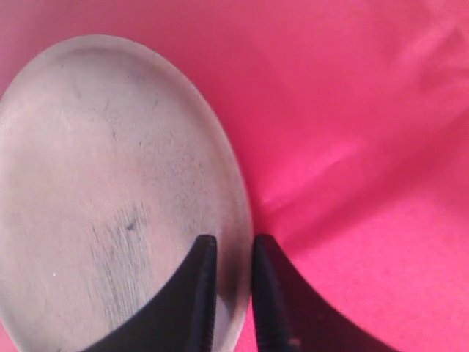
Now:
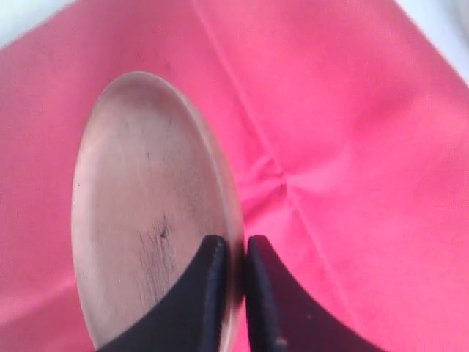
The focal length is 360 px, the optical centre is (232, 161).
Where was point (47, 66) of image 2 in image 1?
out of view
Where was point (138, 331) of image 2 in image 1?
on the gripper
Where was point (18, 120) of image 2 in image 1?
out of view
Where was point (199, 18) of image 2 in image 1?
out of view
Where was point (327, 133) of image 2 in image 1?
out of view
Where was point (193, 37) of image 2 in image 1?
out of view
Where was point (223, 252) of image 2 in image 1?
on the gripper
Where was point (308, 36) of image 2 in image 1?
out of view
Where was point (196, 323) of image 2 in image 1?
on the gripper
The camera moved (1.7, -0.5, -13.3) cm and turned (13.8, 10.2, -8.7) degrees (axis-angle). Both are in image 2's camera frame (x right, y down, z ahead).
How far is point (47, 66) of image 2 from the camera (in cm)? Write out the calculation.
Same point in image 1: out of view, so can't triangulate
Depth by eye ≈ 30.8 cm
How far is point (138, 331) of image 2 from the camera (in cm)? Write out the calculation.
Same point in image 1: it moves with the camera, so can't triangulate
Depth by eye ≈ 6.7 cm
